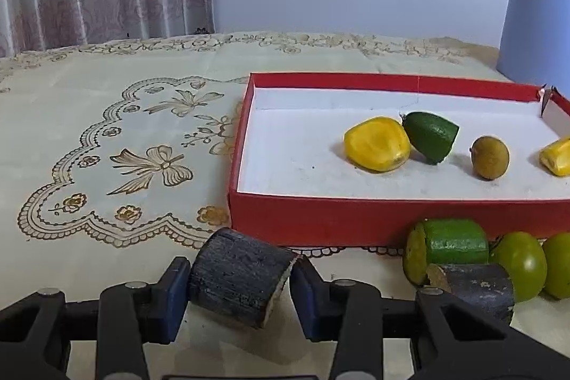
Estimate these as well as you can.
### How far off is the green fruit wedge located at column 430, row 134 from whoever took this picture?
The camera sees the green fruit wedge located at column 430, row 134 at a depth of 254 millimetres.

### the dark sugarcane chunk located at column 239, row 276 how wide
The dark sugarcane chunk located at column 239, row 276 measures 33 millimetres across.

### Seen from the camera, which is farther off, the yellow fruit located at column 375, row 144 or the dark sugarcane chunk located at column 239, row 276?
Checking the yellow fruit located at column 375, row 144 against the dark sugarcane chunk located at column 239, row 276, the farther from the camera turns out to be the yellow fruit.

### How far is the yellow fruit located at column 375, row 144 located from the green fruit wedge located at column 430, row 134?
distance from the yellow fruit located at column 375, row 144 to the green fruit wedge located at column 430, row 134 is roughly 43 millimetres

